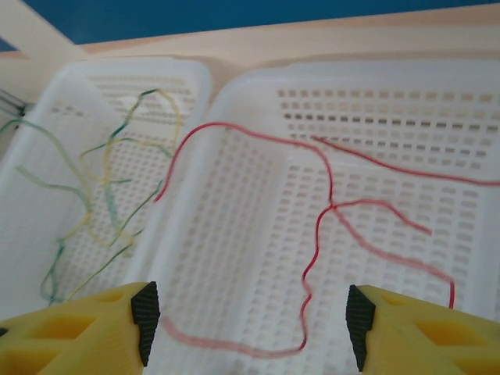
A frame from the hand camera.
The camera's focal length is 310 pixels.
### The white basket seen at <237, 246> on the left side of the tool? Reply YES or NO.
YES.

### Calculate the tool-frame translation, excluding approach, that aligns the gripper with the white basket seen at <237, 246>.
Left by 1.4 centimetres / down by 11.2 centimetres.

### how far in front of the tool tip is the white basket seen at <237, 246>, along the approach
17.1 centimetres.

